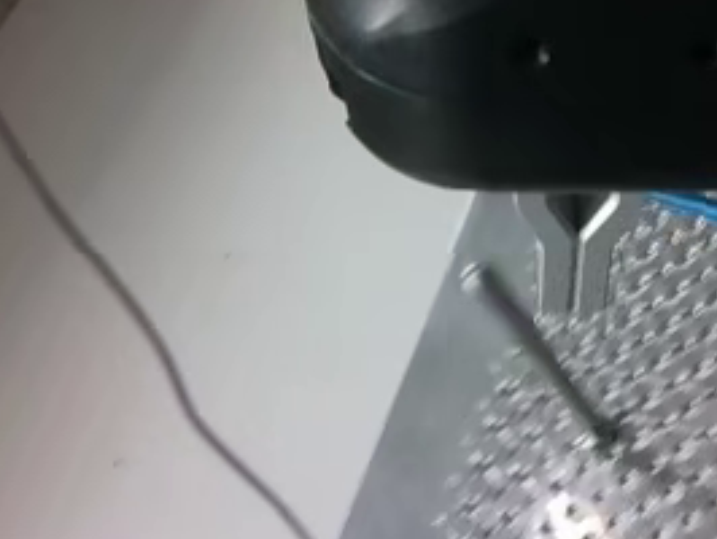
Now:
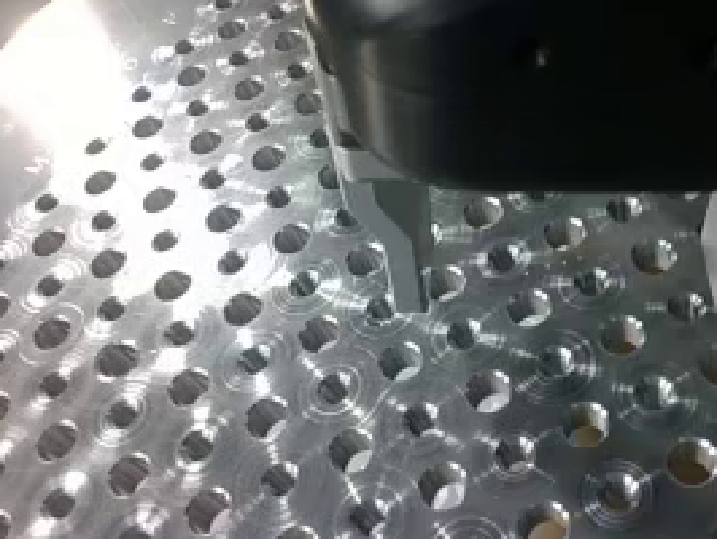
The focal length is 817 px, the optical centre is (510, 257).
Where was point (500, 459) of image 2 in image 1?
out of view
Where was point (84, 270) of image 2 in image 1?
out of view
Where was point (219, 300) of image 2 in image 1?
out of view
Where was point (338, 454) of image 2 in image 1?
out of view
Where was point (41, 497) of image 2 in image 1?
out of view
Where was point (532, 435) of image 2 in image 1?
out of view
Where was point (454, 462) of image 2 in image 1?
out of view
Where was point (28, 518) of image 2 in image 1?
out of view
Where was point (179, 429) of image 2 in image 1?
out of view
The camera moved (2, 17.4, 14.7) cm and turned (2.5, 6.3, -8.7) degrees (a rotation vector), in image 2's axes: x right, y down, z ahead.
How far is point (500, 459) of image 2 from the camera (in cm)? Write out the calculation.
Match in image 1: out of view, so can't triangulate
Depth: about 15.2 cm
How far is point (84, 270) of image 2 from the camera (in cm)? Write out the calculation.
Match in image 1: out of view, so can't triangulate
Depth: about 19.5 cm
